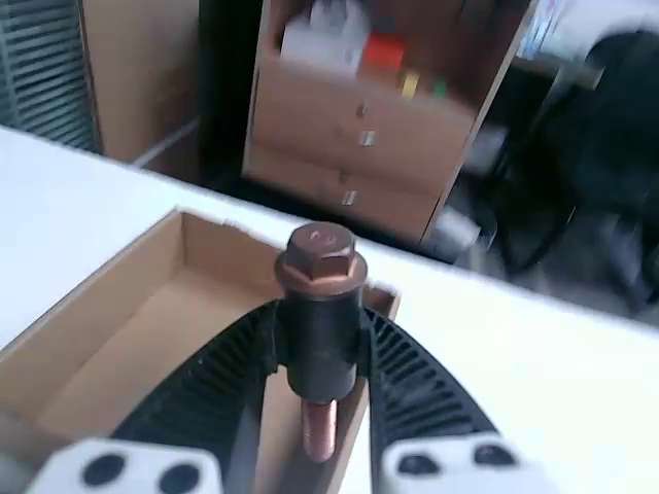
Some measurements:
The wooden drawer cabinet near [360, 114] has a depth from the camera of 86.8 cm.
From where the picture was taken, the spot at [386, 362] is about 10.2 cm away.
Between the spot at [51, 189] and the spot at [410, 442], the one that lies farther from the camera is the spot at [51, 189].
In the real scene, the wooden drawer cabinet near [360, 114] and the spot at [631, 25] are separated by 87.8 cm, point to point.
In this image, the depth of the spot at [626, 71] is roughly 116.2 cm.
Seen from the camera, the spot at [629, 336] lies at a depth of 35.0 cm.
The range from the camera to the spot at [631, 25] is 121.6 cm.
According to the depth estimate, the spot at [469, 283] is 36.0 cm from the camera.
